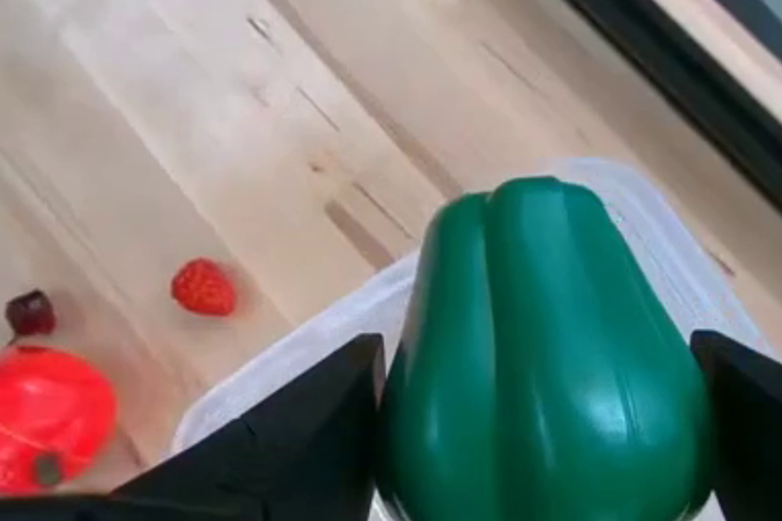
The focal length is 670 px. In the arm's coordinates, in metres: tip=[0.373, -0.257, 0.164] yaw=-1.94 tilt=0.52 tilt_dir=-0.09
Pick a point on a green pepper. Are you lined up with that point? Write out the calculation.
Green pepper: at (544, 444)
Going straight down, the gripper lands at: (546, 360)
Error right in the picture ≈ 0.001 m
Error up in the picture ≈ -0.009 m
Picture right, in the arm's axes = (cos(yaw), sin(yaw)) = (cos(-1.94), sin(-1.94)) = (-0.361, -0.933)
Picture up, in the arm's axes = (-sin(yaw), cos(yaw)) = (0.933, -0.361)
Move = error right * picture right + error up * picture up = 0.001 * (-0.361, -0.933) + (-0.009) * (0.933, -0.361) = (-0.009, 0.002) m
New position = tip + move = (0.373, -0.257) + (-0.009, 0.002) = (0.364, -0.255) m
Distance to move = sqrt((-0.009)^2 + 0.002^2) = 0.009 m
Lined up (within 0.02 m)? 0.009 < 0.02, so yes
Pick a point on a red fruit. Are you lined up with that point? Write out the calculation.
Red fruit: at (205, 291)
Going straight down, the gripper lands at: (546, 360)
Error right in the picture ≈ -0.155 m
Error up in the picture ≈ 0.023 m
Picture right, in the arm's axes = (cos(yaw), sin(yaw)) = (cos(-1.94), sin(-1.94)) = (-0.361, -0.933)
Picture up, in the arm's axes = (-sin(yaw), cos(yaw)) = (0.933, -0.361)
Move = error right * picture right + error up * picture up = -0.155 * (-0.361, -0.933) + 0.023 * (0.933, -0.361) = (0.077, 0.136) m
New position = tip + move = (0.373, -0.257) + (0.077, 0.136) = (0.450, -0.121) m
Distance to move = sqrt(0.077^2 + 0.136^2) = 0.156 m
Lined up (within 0.02 m)? 0.156 >= 0.02, so no
